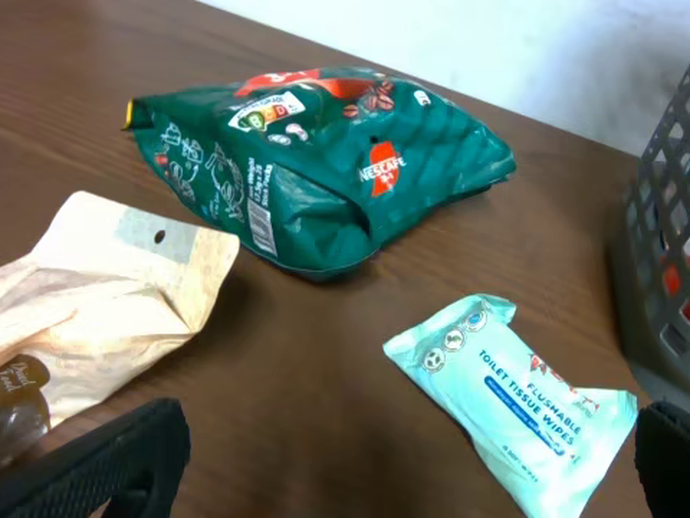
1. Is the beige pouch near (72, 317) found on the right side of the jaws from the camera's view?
Nope
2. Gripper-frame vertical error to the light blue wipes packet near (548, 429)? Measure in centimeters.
It's 9.6 cm down.
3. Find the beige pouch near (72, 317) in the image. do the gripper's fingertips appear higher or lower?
The gripper's fingertips are lower in the image.
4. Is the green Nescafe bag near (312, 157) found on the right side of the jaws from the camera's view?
Nope
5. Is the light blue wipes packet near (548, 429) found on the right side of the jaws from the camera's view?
Yep
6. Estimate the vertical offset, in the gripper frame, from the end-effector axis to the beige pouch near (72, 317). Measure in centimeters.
It's 3.4 cm down.
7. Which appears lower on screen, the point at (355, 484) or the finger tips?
In the photo, the point at (355, 484) appears lower than the finger tips.
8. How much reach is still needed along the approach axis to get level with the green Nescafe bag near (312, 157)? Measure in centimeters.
That'd be 20.4 cm.
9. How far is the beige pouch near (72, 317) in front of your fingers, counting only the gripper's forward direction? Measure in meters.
It's 0.091 m.
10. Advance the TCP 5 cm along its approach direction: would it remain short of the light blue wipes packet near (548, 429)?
Yep
